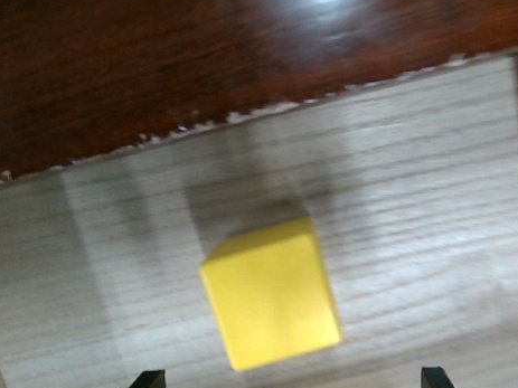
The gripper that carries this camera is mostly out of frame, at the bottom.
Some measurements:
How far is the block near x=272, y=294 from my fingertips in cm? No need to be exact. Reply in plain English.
I estimate 3cm.

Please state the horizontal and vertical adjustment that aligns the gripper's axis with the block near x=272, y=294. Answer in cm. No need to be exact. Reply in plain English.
Move the gripper 1cm left and 3cm up.

